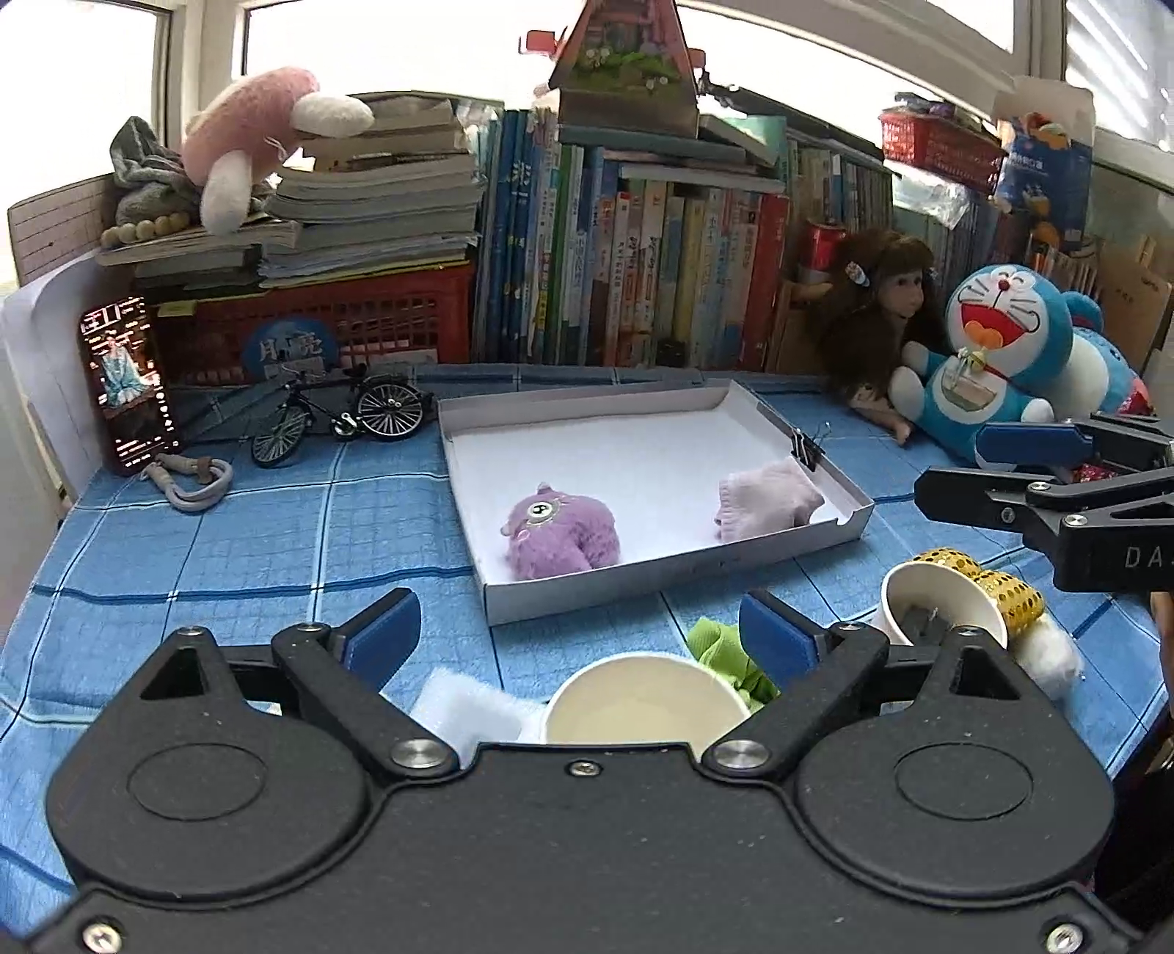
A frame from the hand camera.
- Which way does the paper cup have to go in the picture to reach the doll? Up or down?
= up
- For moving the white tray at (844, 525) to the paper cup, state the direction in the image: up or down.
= down
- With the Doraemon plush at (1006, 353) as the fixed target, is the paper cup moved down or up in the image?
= up
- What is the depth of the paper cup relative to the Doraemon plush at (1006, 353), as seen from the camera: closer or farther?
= closer
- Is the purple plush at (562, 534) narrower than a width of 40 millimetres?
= No
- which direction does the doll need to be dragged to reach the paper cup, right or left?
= left
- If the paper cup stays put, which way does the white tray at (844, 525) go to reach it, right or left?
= left
